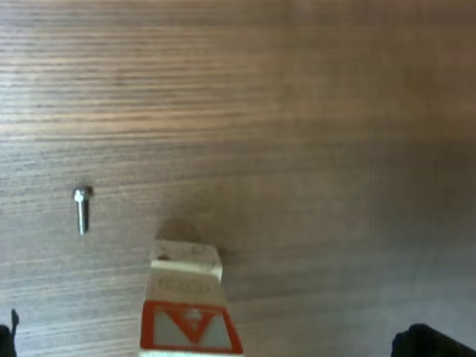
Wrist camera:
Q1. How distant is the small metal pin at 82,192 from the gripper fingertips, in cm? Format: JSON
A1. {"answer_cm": 11}

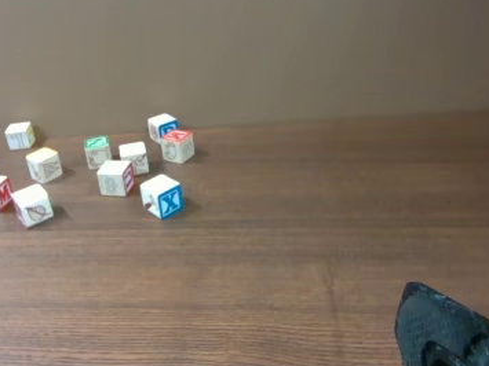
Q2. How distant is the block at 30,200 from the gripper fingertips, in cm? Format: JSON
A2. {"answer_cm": 39}

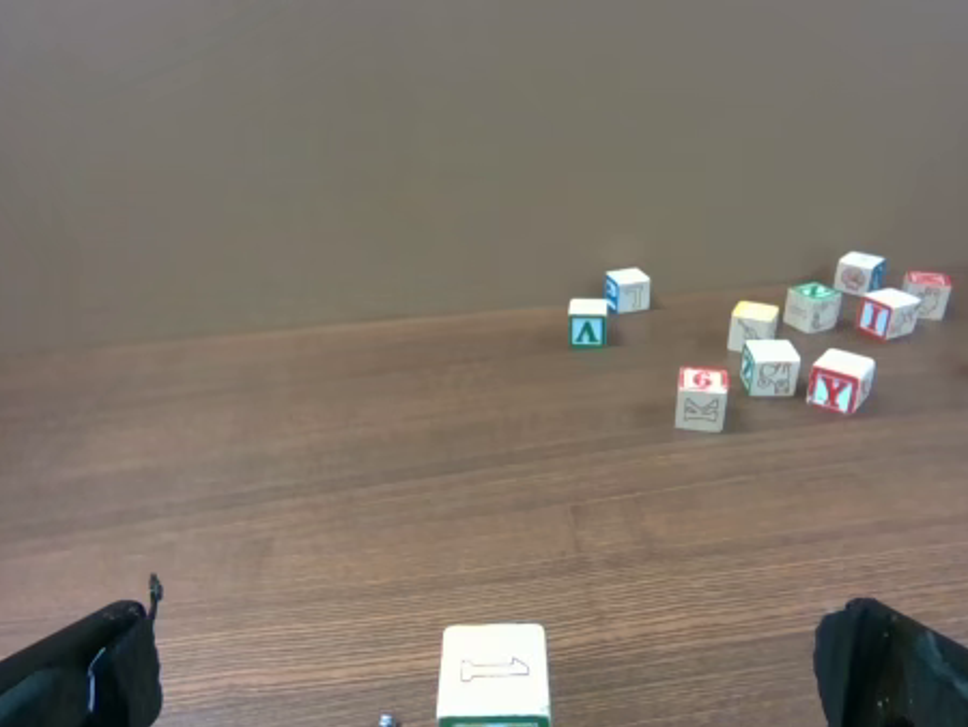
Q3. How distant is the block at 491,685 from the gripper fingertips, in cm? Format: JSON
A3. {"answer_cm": 10}

